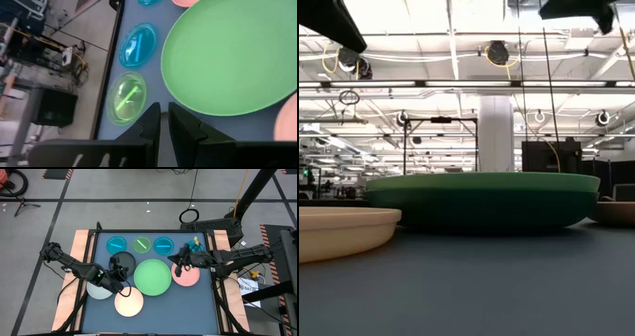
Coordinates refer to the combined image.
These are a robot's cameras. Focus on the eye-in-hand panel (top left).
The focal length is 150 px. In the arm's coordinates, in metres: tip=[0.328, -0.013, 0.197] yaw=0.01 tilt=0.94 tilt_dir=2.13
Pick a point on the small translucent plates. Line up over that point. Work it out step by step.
Small translucent plates: pixel (126, 97)
Going straight down, the gripper lands at: (223, 134)
Offset right in the picture ≈ -0.251 m
Offset up in the picture ≈ 0.122 m
Picture right, in the arm's axes = (cos(yaw), sin(yaw)) = (cos(0.01), sin(0.01)) = (1.000, 0.010)
Picture up, in the arm's axes = (-sin(yaw), cos(yaw)) = (-0.010, 1.000)
Move = offset right * picture right + offset up * picture up = -0.251 * (1.000, 0.010) + 0.122 * (-0.010, 1.000) = (-0.252, 0.119) m
Target = tip + move = (0.328, -0.013) + (-0.252, 0.119) = (0.076, 0.106) m
Distance to move = sqrt((-0.252)^2 + 0.119^2) = 0.279 m
Lined up before the move (within 0.02 m)? 0.279 >= 0.02, so no
